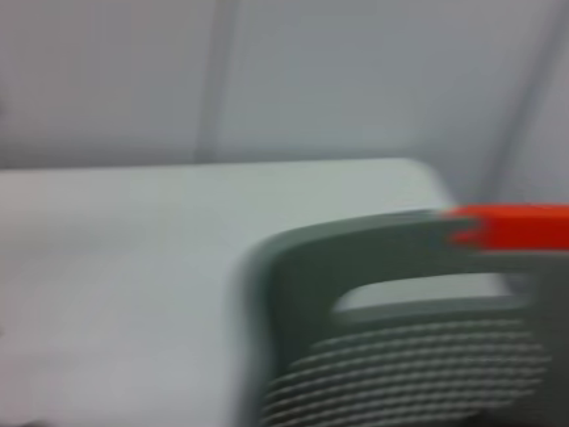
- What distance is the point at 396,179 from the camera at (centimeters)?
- ~72.9 centimeters
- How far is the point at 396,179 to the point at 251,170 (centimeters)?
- ~13.4 centimeters
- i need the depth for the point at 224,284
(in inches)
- ~23.4 inches
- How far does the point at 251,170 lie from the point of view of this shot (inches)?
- ~27.8 inches
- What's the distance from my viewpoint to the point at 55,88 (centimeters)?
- ~66.8 centimeters
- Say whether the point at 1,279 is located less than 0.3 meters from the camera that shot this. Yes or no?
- no
